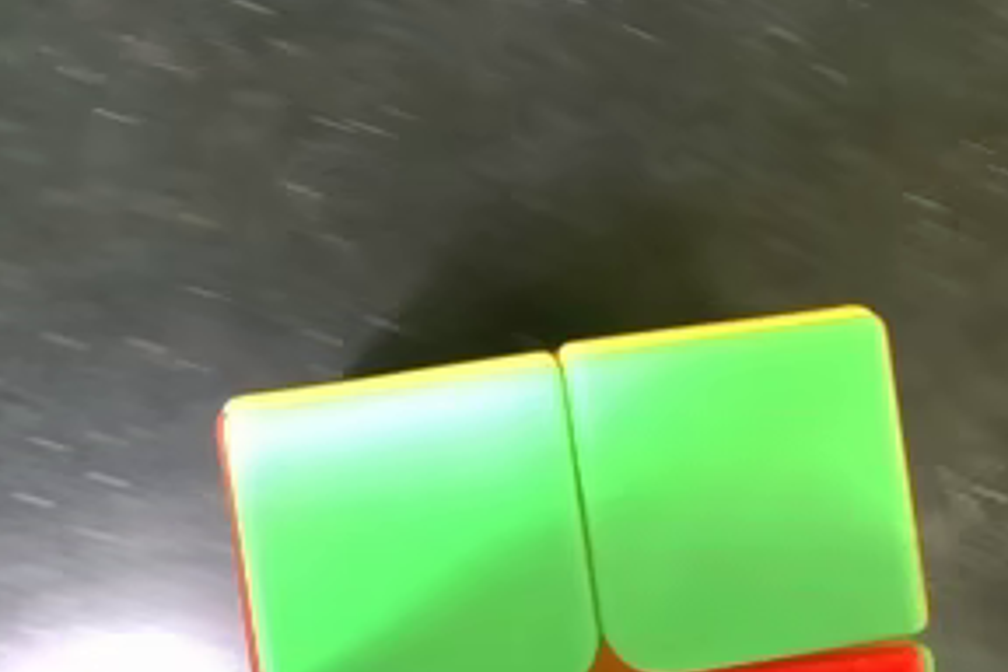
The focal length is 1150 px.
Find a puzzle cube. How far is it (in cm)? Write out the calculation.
Pixel: (582, 652)
Endpoints: (242, 575), (581, 525)
Apparent span = √((581 - 242)² + (575 - 525)²) = 343 px
Real span ≈ 2.6 cm
Depth = focal length × real span / apparent span = 1150 × 2.6 / 343 = 8.7 cm
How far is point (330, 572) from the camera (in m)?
0.089
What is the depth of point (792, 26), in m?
0.140
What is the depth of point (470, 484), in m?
0.090
